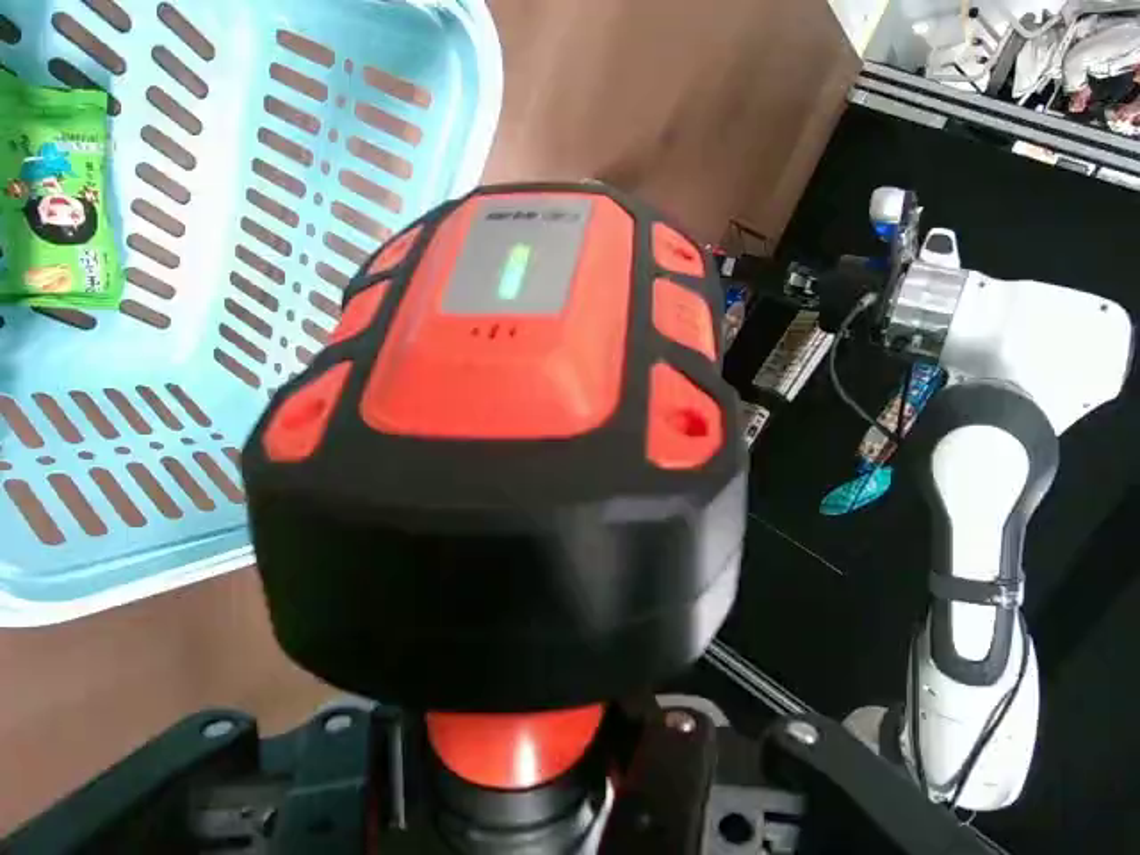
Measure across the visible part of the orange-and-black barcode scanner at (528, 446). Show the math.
Real span ~ 5.7 cm
Opposite edges: (247, 485), (736, 418)
Span in pixels = sqrt((736 - 247)**2 + (485 - 418)**2) = 494 px
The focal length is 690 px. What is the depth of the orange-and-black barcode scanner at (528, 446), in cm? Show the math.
Distance from the camera = focal length * real span / span in pixels = 690 * 5.7 / 494 = 8.0 cm
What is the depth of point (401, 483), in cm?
7.4
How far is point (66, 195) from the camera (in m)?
0.349
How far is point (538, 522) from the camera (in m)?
0.070
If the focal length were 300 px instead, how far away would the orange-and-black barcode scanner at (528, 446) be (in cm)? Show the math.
Distance from the camera = focal length * real span / span in pixels = 300 * 5.7 / 494 = 3.5 cm
